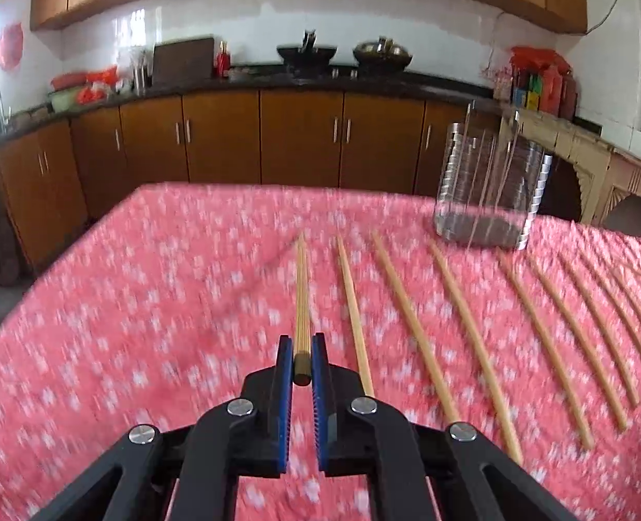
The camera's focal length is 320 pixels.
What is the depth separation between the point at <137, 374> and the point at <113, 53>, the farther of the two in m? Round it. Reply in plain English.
The point at <113, 53> sits 1.3m further back.
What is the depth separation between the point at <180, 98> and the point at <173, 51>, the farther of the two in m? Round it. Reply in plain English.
The point at <173, 51> sits 0.3m further back.
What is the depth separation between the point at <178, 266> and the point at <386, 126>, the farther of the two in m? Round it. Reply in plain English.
The point at <386, 126> sits 1.1m further back.
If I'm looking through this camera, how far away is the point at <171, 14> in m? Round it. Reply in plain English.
I'd say 1.4m.
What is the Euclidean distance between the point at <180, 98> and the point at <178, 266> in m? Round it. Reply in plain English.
That's roughly 1.3m.
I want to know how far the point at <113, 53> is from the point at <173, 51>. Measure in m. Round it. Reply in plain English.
About 0.5m.
